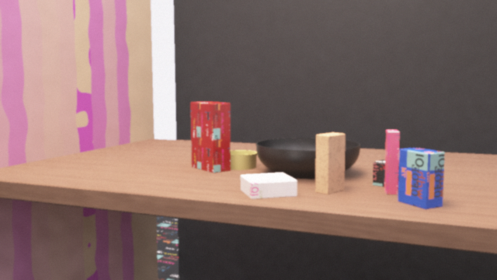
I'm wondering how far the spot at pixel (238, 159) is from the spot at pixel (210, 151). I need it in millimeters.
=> 55 mm.
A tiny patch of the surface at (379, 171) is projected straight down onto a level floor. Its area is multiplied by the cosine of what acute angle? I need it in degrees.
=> 90 deg.
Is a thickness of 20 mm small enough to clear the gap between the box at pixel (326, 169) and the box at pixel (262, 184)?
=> Yes.
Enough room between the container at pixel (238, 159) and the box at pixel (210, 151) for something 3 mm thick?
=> Yes.
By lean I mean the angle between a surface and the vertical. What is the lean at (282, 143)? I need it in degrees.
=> 6 deg.
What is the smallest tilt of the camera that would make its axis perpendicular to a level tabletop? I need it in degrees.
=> 83 deg.
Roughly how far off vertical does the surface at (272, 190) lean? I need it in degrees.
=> 0 deg.
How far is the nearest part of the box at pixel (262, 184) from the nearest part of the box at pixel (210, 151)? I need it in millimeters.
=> 141 mm.
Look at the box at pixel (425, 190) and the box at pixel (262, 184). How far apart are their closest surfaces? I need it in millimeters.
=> 130 mm.
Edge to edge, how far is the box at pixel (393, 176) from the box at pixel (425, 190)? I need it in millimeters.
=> 28 mm.
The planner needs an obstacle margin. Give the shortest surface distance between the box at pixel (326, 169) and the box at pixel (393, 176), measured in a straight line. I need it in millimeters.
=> 55 mm.
